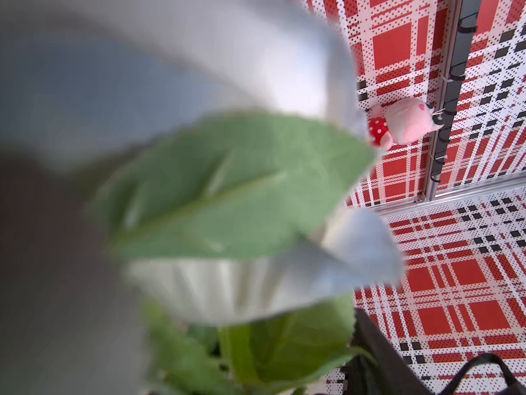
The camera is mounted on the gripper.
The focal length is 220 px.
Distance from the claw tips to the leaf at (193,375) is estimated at 4.4 cm.
